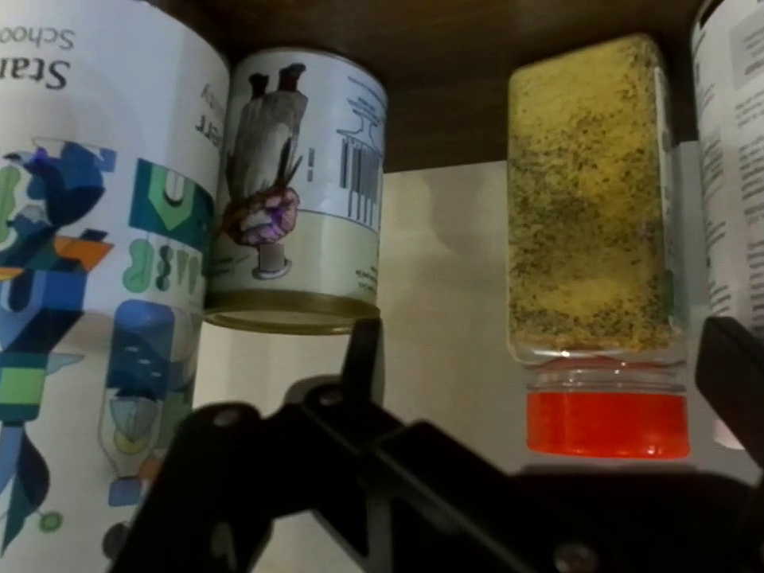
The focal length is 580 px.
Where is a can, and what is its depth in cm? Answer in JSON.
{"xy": [299, 196], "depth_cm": 21.2}
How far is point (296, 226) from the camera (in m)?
0.21
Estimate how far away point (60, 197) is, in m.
0.16
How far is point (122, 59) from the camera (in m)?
0.17
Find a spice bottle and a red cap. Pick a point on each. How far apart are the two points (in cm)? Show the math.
Spice bottle: pixel (596, 337), depth ~ 18.9 cm
Red cap: pixel (593, 424), depth ~ 18.8 cm
Gap across the image ~ 2.8 cm
Depth gap = 18.9 - 18.8 = 0.1 cm
Total distance = sqrt(gap across the image**2 + depth gap**2) = sqrt(2.8**2 + 0.1**2) = 2.8 cm
